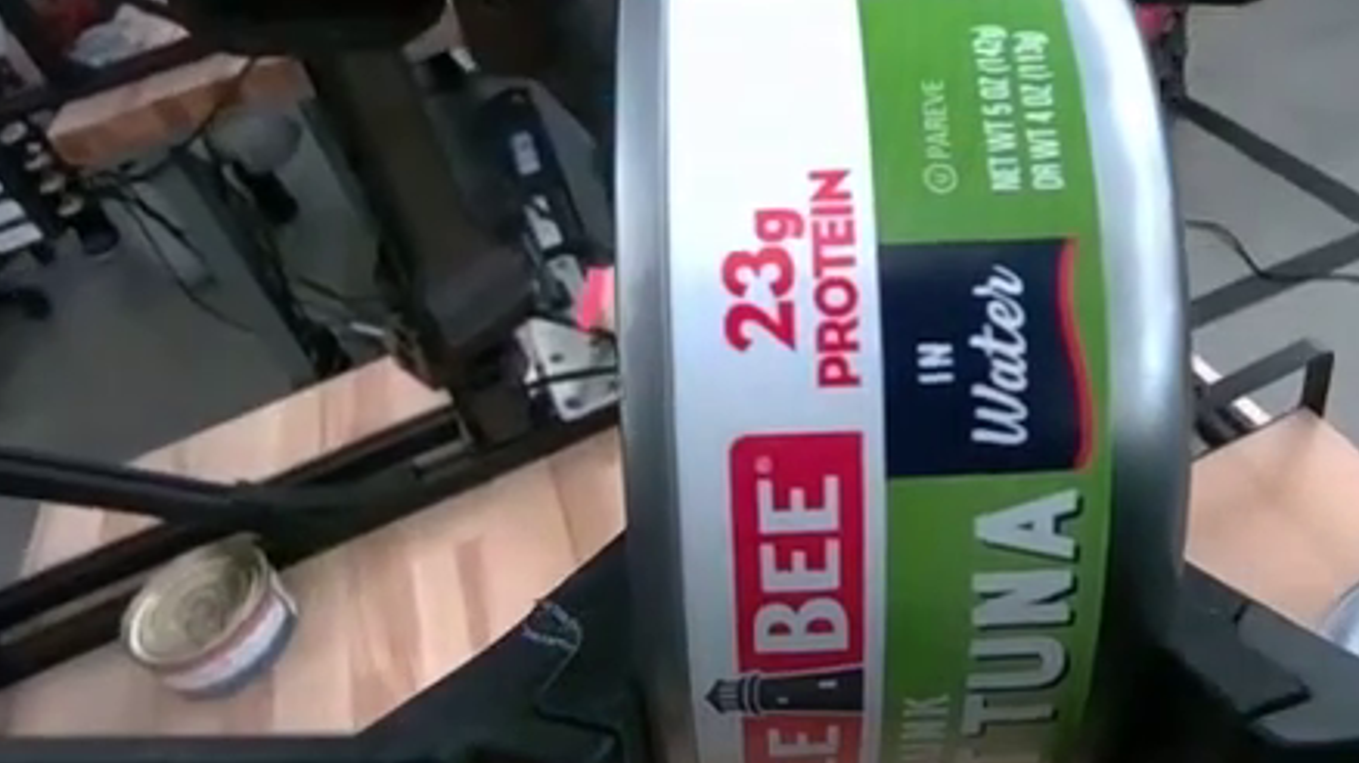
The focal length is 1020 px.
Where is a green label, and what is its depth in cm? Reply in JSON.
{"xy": [991, 280], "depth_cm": 5.8}
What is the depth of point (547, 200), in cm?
218.7
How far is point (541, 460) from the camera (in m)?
0.68
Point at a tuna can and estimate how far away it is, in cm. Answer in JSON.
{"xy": [901, 311], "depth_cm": 5.8}
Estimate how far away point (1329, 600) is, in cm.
32.4
